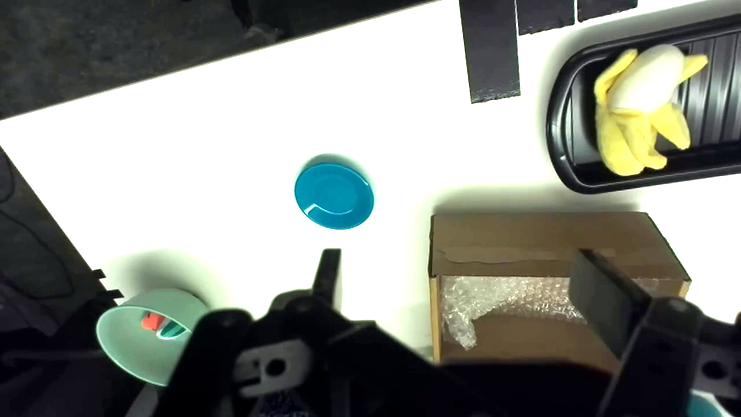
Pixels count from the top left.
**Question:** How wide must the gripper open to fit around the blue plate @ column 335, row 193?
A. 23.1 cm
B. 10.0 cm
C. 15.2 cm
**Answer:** B.

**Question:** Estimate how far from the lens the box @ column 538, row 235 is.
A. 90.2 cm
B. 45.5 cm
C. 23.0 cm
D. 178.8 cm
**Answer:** B.

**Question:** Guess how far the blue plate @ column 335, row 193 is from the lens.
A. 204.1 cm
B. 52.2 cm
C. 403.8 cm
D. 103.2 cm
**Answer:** B.

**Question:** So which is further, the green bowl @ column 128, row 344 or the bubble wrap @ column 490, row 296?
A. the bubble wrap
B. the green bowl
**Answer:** B.

